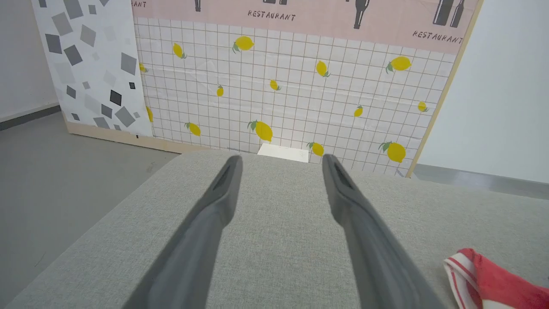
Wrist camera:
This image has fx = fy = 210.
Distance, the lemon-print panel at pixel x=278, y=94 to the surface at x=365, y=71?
Roughly 35 cm in a straight line.

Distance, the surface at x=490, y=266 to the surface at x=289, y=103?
Roughly 77 cm in a straight line.

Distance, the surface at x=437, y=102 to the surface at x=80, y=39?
Roughly 154 cm in a straight line.

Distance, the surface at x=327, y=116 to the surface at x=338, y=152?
Roughly 18 cm in a straight line.

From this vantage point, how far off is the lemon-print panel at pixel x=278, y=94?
Maybe 88 cm.

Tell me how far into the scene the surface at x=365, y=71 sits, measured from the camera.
The camera is 79 cm from the surface at x=365, y=71.

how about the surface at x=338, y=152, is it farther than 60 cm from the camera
yes

